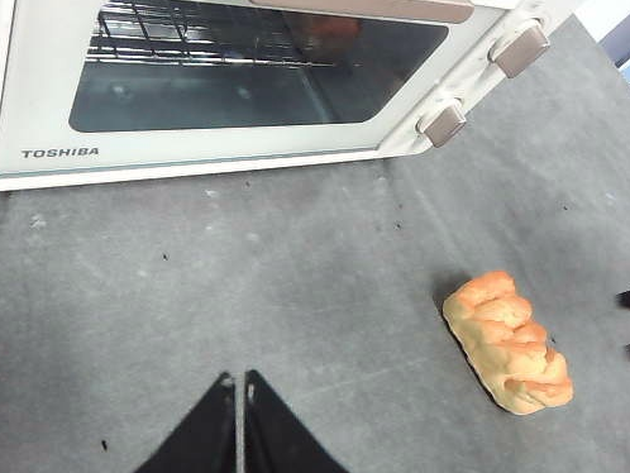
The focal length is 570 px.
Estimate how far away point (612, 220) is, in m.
0.654
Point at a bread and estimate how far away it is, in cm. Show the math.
Pixel: (506, 342)
Endpoints: (473, 370), (542, 326)
Apparent span = √((542 − 473)² + (370 − 326)²) = 82 px
True span ≈ 5.8 cm
Distance from the camera = focal length × true span / apparent span = 570 × 5.8 / 82 = 40.3 cm
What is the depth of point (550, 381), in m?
0.399
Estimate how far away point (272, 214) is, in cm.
43.2
